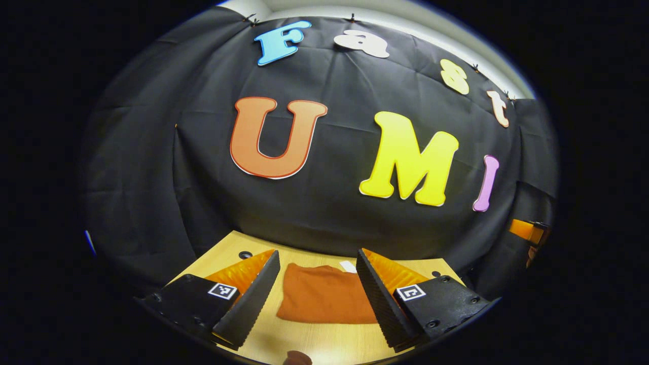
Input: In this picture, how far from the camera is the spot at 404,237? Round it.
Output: approx. 22 in
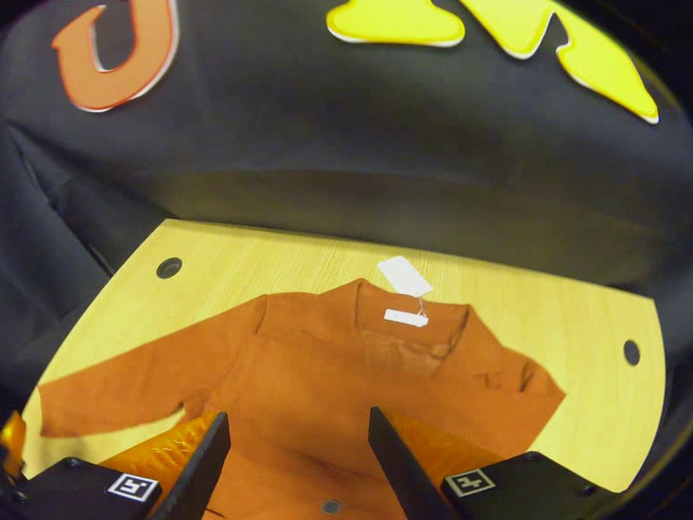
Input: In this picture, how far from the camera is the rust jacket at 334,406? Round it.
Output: approx. 11 in
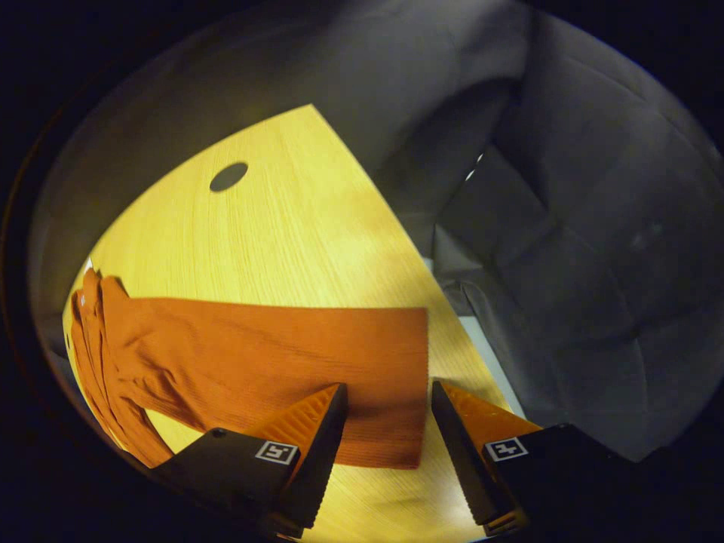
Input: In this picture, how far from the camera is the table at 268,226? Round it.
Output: approx. 7 in
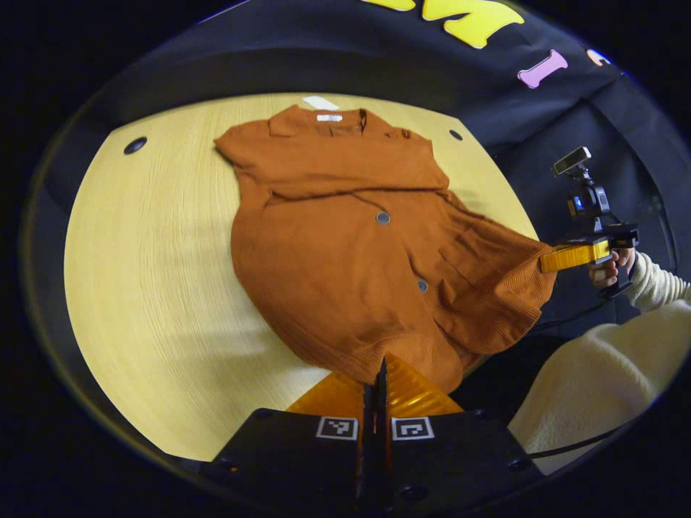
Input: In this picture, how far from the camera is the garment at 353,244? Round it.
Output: approx. 13 in
